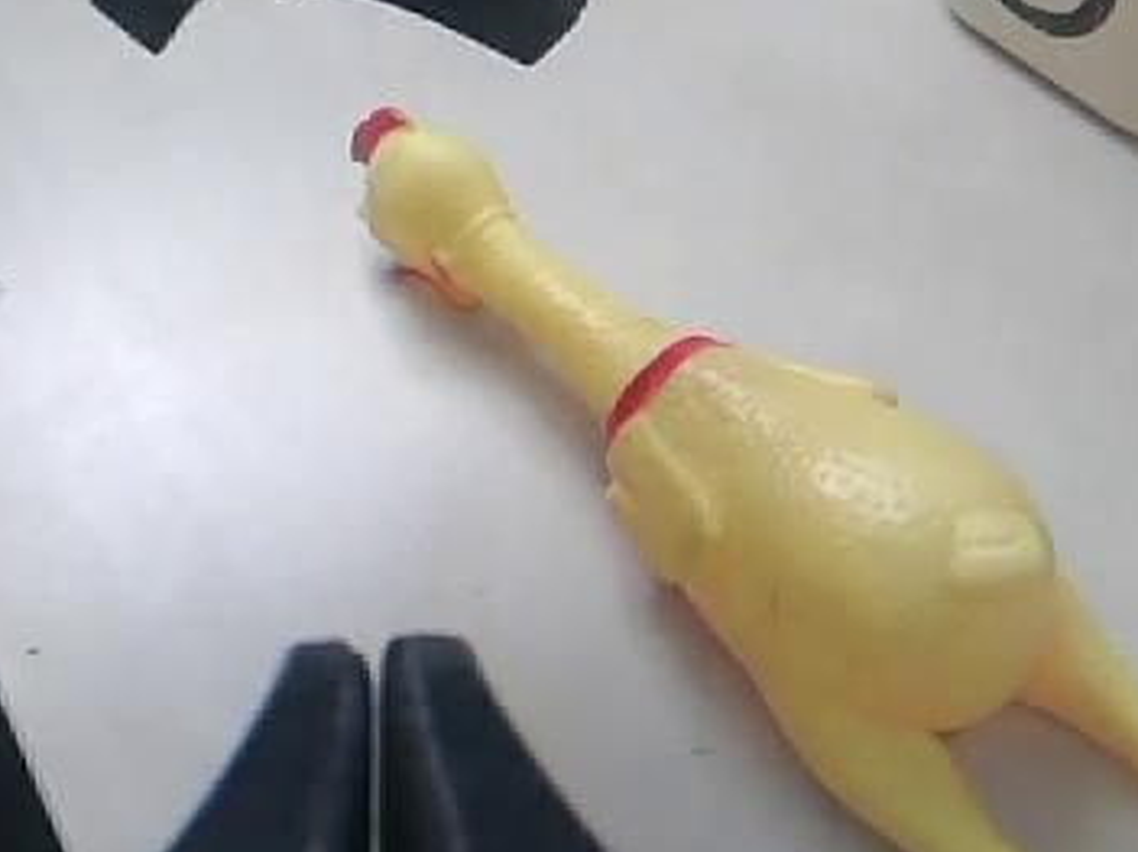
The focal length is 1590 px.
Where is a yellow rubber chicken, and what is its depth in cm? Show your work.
Position in the image: (873, 565)
Edges: (753, 671), (996, 463)
Size in the image = √((996 − 753)² + (671 − 463)²) = 320 px
Actual size ≈ 8.2 cm
Depth = focal length × actual size ÷ size in the image = 1590 × 8.2 ÷ 320 = 40.7 cm
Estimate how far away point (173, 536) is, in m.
0.497
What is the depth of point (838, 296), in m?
0.544
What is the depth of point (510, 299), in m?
0.512
